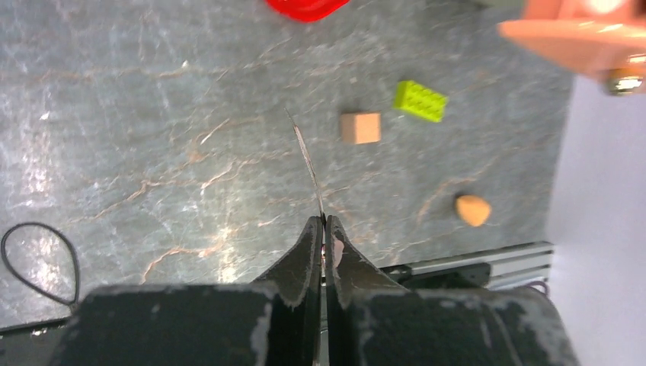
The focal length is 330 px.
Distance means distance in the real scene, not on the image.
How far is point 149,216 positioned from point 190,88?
115mm

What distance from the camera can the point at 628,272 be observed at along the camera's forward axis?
0.551 m

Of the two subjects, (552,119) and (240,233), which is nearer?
(240,233)

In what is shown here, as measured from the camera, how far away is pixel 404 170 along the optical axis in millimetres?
417

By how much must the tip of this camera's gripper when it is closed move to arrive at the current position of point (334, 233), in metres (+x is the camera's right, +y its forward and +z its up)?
(0.004, -0.031, 0.001)

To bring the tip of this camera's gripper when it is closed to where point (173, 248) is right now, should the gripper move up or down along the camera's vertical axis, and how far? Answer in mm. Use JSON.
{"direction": "down", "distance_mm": 39}

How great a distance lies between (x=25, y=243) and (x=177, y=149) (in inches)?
5.06

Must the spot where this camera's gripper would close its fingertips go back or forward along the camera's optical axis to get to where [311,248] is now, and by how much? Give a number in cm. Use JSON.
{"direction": "back", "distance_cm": 4.6}

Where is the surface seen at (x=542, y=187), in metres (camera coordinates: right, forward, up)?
(0.385, 0.589, -0.006)

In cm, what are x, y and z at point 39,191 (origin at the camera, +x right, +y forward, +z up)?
(-21.5, 24.2, -0.6)

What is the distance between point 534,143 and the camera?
550mm

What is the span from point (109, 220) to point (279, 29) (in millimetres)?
223

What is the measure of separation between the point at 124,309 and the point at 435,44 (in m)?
0.441

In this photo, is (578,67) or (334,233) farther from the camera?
(578,67)

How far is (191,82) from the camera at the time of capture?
27.9 centimetres

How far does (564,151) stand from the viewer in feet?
1.989

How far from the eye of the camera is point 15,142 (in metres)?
0.231

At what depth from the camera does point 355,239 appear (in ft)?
1.307

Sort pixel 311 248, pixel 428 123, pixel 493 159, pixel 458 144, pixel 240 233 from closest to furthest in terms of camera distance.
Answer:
pixel 311 248 < pixel 240 233 < pixel 428 123 < pixel 458 144 < pixel 493 159

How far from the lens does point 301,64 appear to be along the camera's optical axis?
12.74 inches

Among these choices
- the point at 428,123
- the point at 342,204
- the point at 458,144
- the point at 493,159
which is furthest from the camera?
the point at 493,159

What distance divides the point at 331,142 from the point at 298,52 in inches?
3.83

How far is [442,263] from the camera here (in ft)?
1.586

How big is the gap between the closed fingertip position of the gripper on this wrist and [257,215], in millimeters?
195

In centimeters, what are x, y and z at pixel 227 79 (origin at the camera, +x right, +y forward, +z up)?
(-9.0, 29.3, 9.3)

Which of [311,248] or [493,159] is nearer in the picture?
[311,248]

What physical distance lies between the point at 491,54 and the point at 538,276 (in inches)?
17.60
